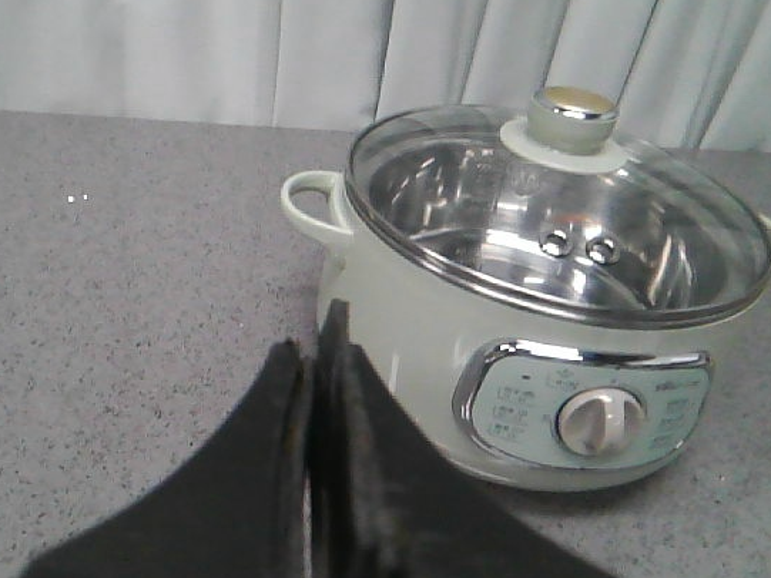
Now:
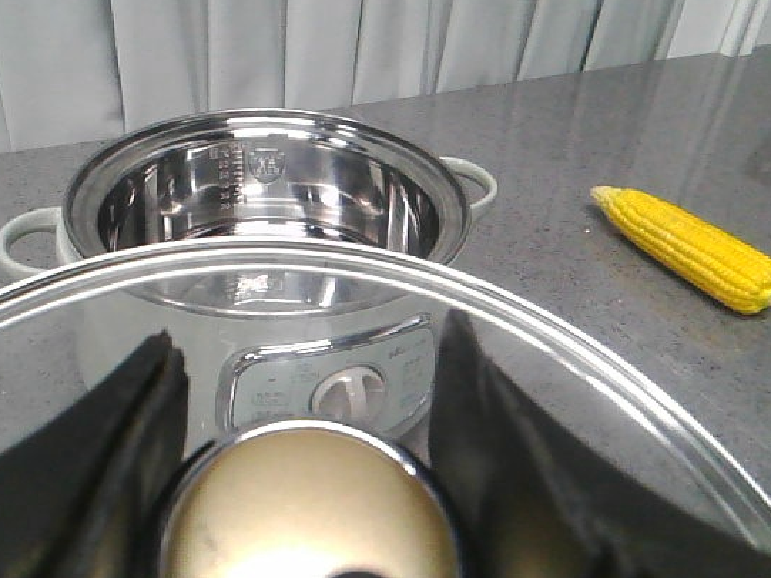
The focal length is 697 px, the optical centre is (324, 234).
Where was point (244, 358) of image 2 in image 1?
[499, 348]
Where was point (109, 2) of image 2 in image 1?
[392, 4]
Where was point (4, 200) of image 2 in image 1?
[261, 167]
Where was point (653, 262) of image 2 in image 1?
out of view
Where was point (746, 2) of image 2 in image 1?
out of view
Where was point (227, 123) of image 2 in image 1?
[500, 130]
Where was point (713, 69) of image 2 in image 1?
out of view
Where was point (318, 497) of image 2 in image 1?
out of view
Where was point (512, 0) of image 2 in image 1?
out of view
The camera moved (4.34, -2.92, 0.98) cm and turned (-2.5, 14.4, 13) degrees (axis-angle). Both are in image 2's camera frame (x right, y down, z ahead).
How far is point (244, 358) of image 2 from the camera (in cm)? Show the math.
In image 1: (499, 348)
Lens distortion: small
Corrected for the turn = (499, 348) rotated by (2.5, -14.4, -13) degrees = (338, 293)
Shift in x = 338 − 244 = 94 px
Pixels from centre = 338 − 324 = 14 px
Depth = (focal length × move right − pixels from centre × move ahead) / shift = (697 × 4.34 − 14 × 0.98) / 94 = (3024.98 − 13.72) / 94 = 3011.26 / 94 = 32.0 cm
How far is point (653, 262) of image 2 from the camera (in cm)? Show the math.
In image 1: out of view, so can't triangulate
Depth by eye ≈ 61.1 cm
